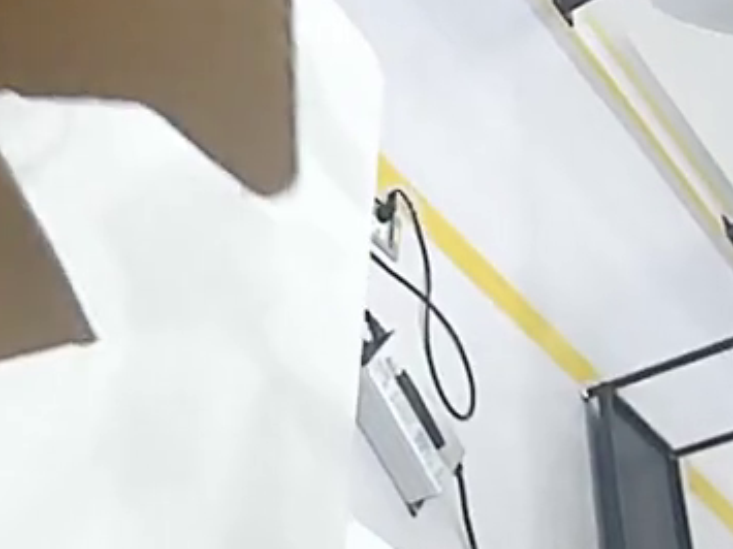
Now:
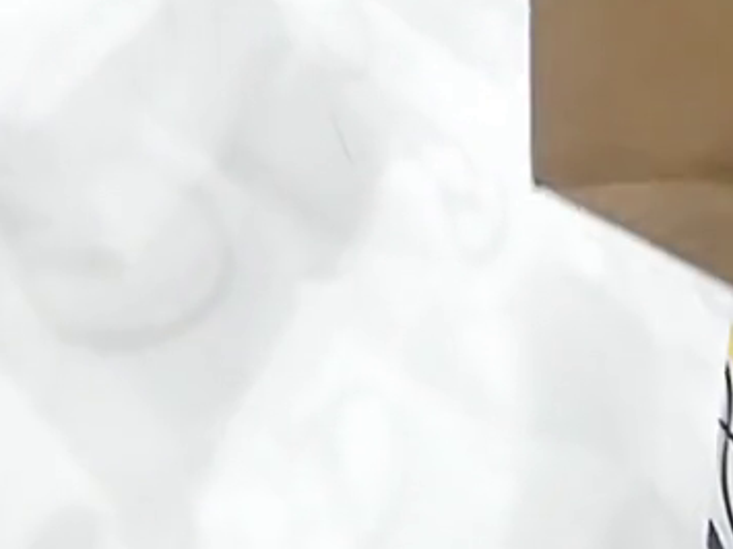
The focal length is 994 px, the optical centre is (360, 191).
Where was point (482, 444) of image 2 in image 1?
[87, 366]
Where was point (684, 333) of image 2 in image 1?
[322, 220]
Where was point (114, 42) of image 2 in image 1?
out of view
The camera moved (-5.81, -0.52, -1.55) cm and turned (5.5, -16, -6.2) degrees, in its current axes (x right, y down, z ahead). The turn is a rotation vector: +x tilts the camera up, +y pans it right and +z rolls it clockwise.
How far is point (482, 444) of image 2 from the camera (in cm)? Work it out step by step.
In image 1: (87, 366)
Lens distortion: small
Corrected for the turn = (87, 366) rotated by (-5.5, 16, 6.2) degrees = (346, 443)
Shift in x = 346 - 482 = -136 px
Pixels from centre = 346 - 360 = -14 px
Depth = (focal length × move right - pixels from centre × move ahead) / shift = (994 × (-5.81) - (-14) × (-1.55)) / (-136) = (-5775.14 - 21.7) / (-136) = -5796.84 / (-136) = 42.6 cm
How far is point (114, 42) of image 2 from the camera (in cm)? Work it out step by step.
In image 1: out of view, so can't triangulate
Estimated depth ≈ 35.5 cm
